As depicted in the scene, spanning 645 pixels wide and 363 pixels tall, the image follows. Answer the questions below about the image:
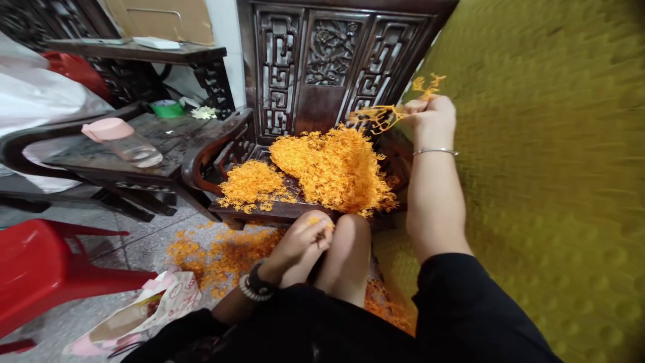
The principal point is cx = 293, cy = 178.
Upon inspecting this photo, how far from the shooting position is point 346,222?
1.390 feet

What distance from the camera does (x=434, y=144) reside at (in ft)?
0.797

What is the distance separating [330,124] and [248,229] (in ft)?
2.553

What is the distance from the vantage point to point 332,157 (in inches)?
22.16

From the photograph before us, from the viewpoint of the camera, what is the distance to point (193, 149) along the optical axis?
380mm

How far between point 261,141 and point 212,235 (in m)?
0.665

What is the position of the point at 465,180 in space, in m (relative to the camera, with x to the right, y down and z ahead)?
(0.391, 0.005, 0.361)

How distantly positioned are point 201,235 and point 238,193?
1.573 ft

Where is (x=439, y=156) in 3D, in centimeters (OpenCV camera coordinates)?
(22.0, -4.4, 23.9)

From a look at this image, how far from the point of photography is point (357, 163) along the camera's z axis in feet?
1.760

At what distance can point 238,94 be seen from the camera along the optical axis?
2.291ft

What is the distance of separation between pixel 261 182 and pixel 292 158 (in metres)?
0.166

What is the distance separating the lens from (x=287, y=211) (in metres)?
0.535

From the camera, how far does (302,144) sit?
647 mm

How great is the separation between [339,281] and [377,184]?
0.336 m

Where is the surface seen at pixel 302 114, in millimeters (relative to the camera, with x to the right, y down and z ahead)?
(43, -366, 684)

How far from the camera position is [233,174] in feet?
1.799

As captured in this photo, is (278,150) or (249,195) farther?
(278,150)

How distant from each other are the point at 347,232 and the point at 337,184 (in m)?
0.188
